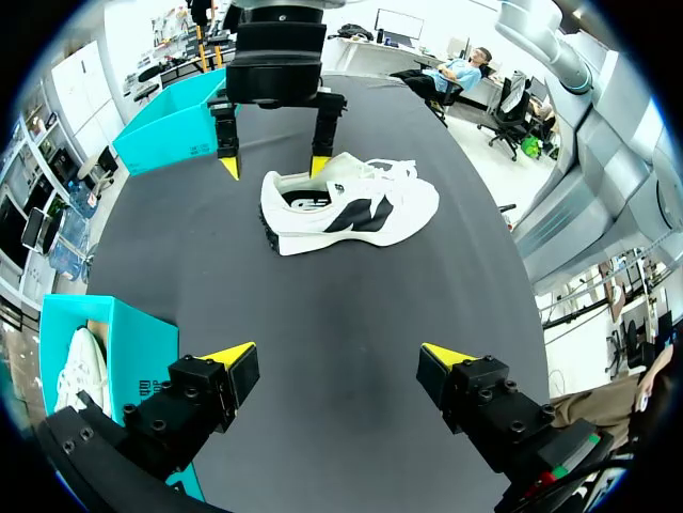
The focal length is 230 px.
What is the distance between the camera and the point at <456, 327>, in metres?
0.304

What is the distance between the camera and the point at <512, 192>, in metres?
1.688

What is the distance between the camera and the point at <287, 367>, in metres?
0.264

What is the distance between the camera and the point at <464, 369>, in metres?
0.066

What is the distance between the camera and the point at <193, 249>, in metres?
0.322

